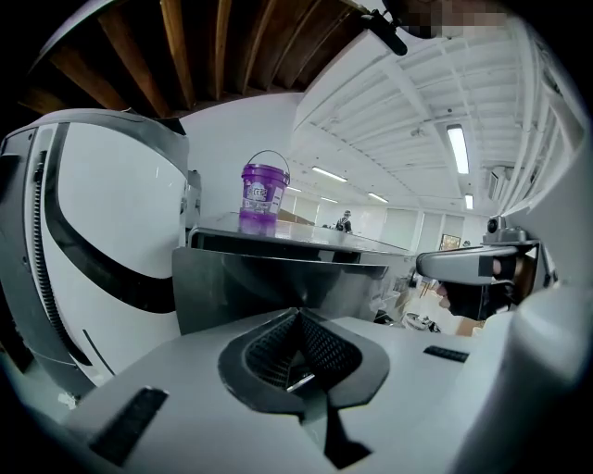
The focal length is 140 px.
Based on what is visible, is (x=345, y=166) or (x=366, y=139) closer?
(x=366, y=139)

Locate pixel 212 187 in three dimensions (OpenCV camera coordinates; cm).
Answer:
(-84.3, -51.4, 124.4)

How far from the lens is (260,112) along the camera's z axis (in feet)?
4.001

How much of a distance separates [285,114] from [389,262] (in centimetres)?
194.7

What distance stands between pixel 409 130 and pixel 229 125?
2.503 m

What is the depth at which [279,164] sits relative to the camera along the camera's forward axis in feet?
4.982

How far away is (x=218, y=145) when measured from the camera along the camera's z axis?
1147mm

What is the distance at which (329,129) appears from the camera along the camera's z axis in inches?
83.94

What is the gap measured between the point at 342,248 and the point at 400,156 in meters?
3.466

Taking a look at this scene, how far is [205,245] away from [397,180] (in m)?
4.679

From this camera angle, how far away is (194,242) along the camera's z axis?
0.119 meters

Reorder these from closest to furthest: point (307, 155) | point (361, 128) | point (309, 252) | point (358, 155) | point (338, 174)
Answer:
point (309, 252) < point (361, 128) < point (358, 155) < point (307, 155) < point (338, 174)

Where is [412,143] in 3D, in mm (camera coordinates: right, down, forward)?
(2038, -1650, 1727)

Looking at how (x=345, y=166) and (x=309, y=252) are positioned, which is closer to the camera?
(x=309, y=252)

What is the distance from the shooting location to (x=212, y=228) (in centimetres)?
12.5

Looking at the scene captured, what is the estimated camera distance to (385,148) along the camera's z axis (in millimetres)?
2197

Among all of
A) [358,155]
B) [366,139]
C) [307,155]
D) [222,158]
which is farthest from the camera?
[307,155]

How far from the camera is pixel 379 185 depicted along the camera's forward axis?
13.396 feet

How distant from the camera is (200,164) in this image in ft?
3.683

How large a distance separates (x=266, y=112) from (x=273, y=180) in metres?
1.525

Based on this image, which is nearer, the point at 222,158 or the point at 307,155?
the point at 222,158

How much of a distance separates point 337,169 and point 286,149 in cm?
281.7

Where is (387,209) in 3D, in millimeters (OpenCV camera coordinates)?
(4220, -1313, 5680)
